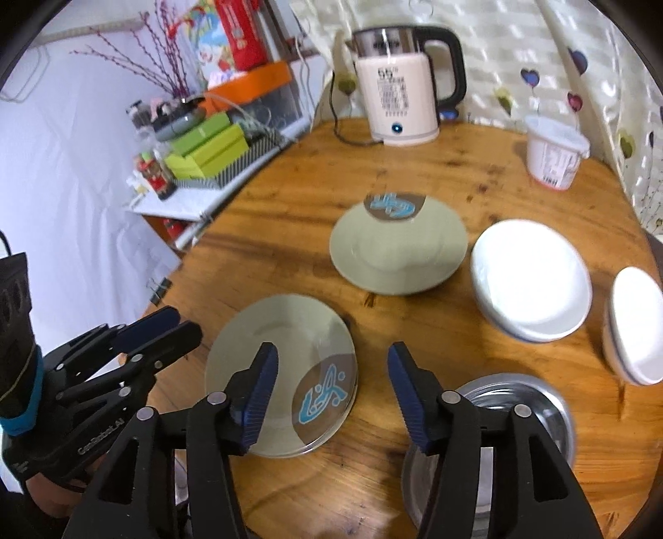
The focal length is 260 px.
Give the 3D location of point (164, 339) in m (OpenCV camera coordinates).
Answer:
(-0.099, 0.035, 0.126)

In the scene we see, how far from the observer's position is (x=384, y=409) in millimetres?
185

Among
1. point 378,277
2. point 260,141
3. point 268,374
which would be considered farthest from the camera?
point 260,141

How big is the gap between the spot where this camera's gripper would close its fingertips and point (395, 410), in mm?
100

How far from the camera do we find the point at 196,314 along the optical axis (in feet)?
1.015

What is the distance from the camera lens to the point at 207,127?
47.8 cm

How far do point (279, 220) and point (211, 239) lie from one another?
0.134m

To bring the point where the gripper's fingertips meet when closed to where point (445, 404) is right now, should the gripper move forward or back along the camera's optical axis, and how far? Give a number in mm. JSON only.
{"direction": "back", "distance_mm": 57}

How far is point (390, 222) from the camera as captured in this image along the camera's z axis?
29.2cm

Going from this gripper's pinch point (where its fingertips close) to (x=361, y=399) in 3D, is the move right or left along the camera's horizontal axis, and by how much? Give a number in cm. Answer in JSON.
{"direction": "right", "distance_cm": 2.4}

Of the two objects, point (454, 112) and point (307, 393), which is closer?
point (307, 393)

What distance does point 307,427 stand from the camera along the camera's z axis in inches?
6.90

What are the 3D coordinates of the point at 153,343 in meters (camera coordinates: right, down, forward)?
(-0.104, 0.037, 0.120)

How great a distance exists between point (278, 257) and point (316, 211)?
0.092 m

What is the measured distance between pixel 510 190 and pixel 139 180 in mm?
1211

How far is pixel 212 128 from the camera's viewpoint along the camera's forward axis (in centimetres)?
48.6

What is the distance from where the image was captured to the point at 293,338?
0.770ft

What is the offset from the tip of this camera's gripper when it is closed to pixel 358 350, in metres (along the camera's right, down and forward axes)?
(0.024, 0.026, 0.095)

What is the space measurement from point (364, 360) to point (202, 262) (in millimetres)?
302

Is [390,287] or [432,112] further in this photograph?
[432,112]

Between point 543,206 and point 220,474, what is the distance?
1.361ft

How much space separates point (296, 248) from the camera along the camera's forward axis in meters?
0.324

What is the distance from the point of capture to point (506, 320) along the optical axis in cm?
14.1

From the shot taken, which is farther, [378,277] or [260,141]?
[260,141]

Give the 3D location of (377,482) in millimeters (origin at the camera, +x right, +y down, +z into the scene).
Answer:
(36, 156, 150)

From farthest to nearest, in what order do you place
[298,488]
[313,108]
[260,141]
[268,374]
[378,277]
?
[313,108], [260,141], [378,277], [298,488], [268,374]

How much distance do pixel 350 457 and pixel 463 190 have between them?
34.7 centimetres
